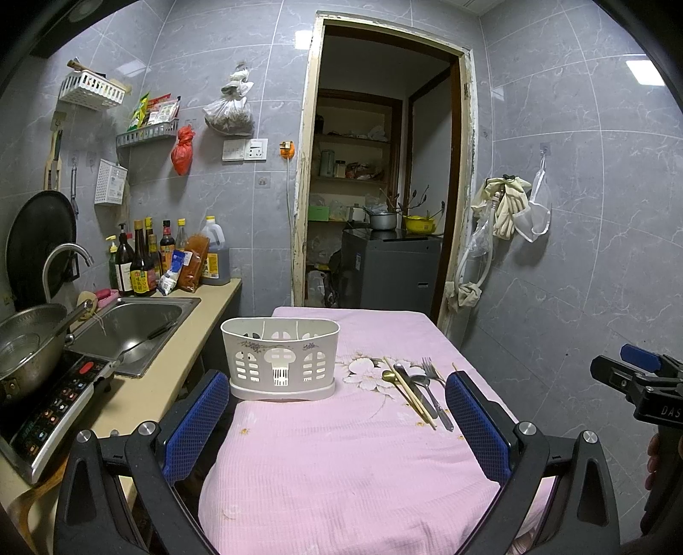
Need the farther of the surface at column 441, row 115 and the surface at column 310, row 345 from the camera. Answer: the surface at column 441, row 115
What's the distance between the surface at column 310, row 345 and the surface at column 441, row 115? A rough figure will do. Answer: 173 centimeters
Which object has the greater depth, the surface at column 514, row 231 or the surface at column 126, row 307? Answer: the surface at column 514, row 231
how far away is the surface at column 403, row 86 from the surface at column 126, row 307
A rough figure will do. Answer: 254 centimeters
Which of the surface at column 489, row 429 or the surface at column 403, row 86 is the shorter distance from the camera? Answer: the surface at column 489, row 429
